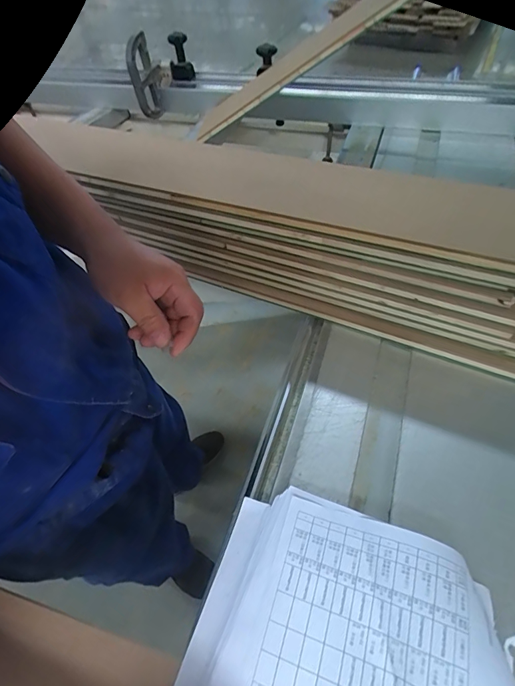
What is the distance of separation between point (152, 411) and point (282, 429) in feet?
0.742

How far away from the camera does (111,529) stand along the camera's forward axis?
51.1 centimetres

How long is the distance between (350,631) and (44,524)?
0.320m

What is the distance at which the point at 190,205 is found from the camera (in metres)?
0.497

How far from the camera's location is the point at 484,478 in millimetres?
394

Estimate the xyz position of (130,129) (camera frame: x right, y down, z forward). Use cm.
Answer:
(-36.8, -61.6, 110.2)

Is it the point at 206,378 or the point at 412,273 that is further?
the point at 206,378

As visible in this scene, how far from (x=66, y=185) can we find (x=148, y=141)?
2.791 ft

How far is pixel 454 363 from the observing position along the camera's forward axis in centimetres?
48.4

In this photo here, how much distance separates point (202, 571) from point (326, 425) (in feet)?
2.860

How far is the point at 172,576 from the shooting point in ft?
3.492

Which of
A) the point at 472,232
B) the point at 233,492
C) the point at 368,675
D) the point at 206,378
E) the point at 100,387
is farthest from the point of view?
the point at 206,378

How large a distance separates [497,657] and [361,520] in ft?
0.415

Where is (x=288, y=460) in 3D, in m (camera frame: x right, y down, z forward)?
(0.035, 0.132, 0.427)

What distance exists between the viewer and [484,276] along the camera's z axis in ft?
1.301

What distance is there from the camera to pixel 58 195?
1.187 feet

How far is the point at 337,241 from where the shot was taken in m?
0.444

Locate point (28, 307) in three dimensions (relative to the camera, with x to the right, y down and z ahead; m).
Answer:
(-0.168, -0.026, 0.280)

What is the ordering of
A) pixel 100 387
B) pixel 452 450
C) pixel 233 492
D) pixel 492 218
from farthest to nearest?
pixel 233 492 > pixel 492 218 > pixel 452 450 > pixel 100 387

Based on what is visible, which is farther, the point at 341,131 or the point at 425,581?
the point at 341,131

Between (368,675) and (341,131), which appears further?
(341,131)

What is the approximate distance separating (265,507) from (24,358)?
0.265 metres

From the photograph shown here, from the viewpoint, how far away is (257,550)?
363mm
